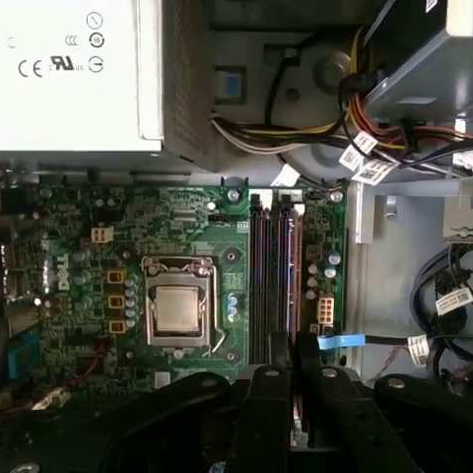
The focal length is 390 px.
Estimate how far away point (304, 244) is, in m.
0.276
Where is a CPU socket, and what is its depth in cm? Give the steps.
Location: (181, 310)
Edge pixels: (178, 256), (182, 347)
Apparent size = √((182 − 178)² + (347 − 256)²) = 91 px
True size ≈ 6.7 cm
Depth = focal length × true size ÷ apparent size = 390 × 6.7 ÷ 91 = 28.7 cm
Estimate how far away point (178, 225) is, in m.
0.276
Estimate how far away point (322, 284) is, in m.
0.279
